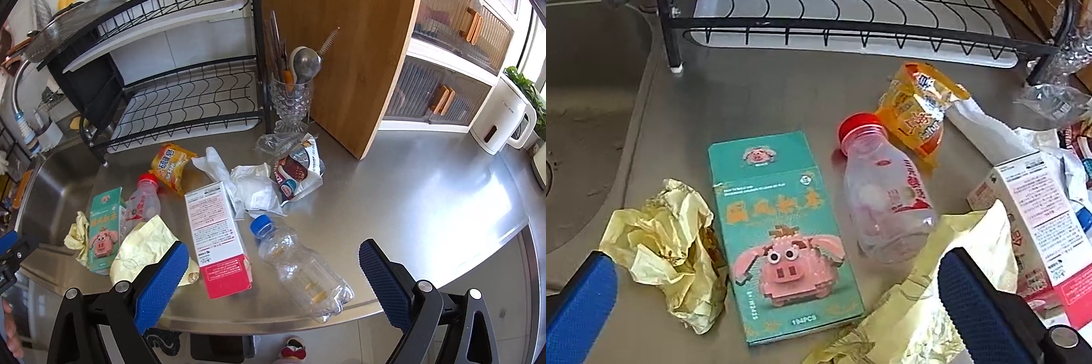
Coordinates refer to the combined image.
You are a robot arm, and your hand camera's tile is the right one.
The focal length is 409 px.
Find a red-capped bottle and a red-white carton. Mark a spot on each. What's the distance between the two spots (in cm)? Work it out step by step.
Red-capped bottle: pixel (881, 191), depth ≈ 27.4 cm
Red-white carton: pixel (1043, 237), depth ≈ 25.5 cm
Offset in the image plane ≈ 13.4 cm
Depth offset = 27.4 - 25.5 = 1.9 cm
Straight-line distance = sqrt(offset in the image plane^2 + depth offset^2) = sqrt(13.4^2 + 1.9^2) = 13.5 cm
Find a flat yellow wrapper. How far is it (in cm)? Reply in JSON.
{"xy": [918, 330], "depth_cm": 20.9}
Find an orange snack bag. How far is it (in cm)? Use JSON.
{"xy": [918, 108], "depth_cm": 31.9}
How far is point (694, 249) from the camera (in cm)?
27.0
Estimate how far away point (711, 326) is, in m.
0.27
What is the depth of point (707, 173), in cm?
34.1
